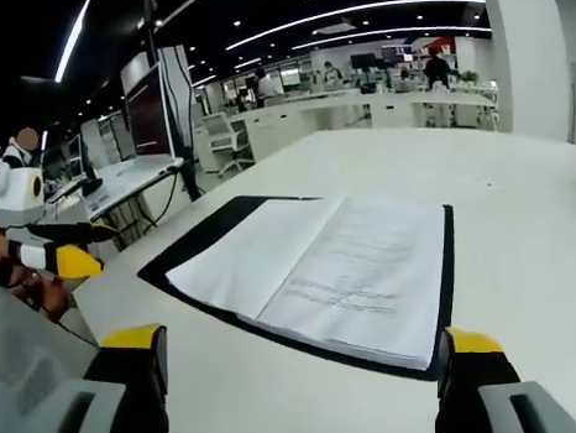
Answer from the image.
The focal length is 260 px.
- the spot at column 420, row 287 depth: 249mm
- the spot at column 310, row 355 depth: 225mm
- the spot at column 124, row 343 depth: 79mm
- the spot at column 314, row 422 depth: 163mm
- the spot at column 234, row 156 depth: 3341mm
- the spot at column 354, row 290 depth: 274mm
